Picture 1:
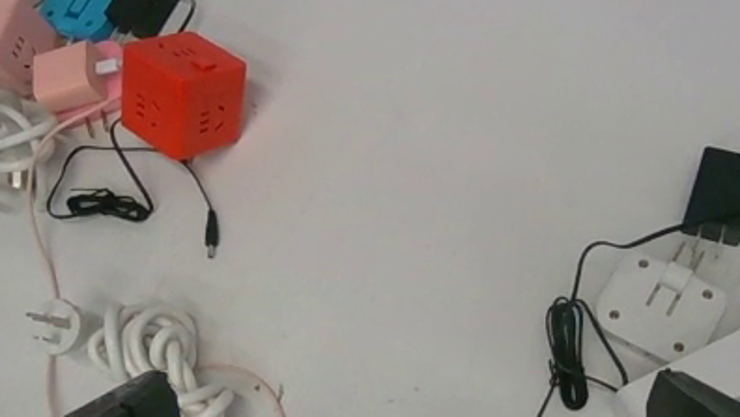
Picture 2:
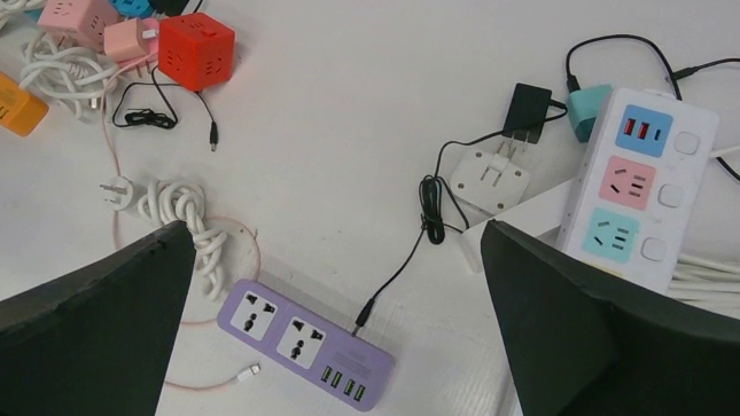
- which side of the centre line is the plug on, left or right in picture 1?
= left
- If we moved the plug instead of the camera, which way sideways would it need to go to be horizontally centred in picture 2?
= right
